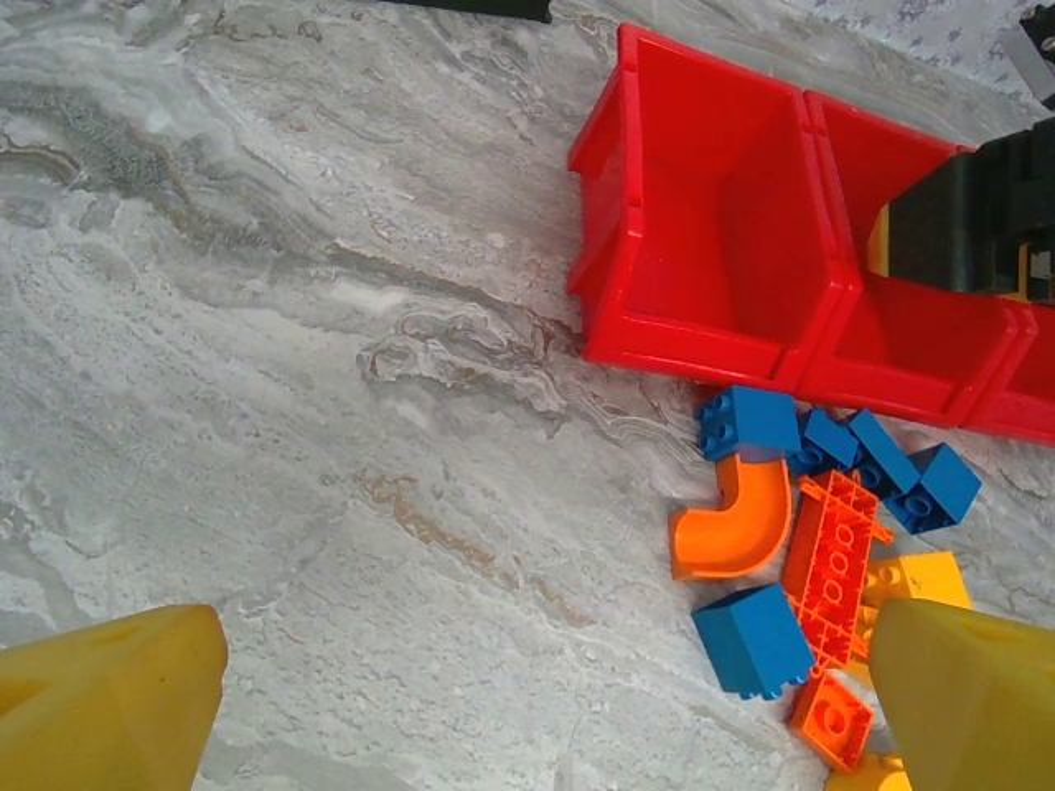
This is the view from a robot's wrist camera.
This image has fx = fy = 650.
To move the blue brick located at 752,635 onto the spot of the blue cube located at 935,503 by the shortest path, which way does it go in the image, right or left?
right
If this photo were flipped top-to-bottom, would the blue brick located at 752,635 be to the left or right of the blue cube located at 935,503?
left
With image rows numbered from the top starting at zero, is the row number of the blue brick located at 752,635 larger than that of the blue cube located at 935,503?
yes
